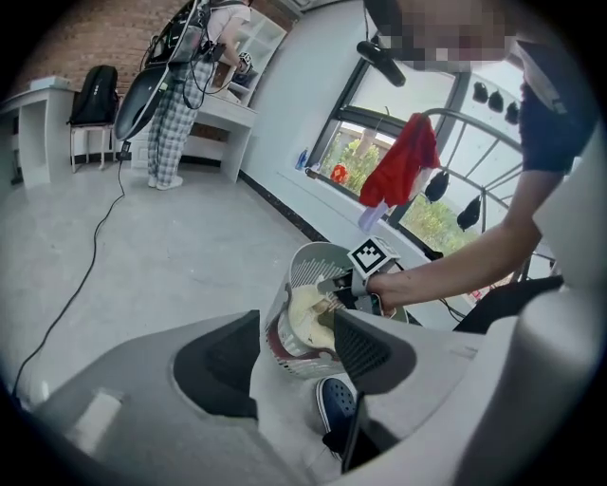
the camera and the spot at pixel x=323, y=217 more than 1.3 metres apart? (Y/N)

N

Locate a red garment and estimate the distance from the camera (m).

x=402, y=161, 0.37 metres

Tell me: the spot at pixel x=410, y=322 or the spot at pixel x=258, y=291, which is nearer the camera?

The spot at pixel x=258, y=291

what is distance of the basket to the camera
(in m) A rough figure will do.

0.45 metres

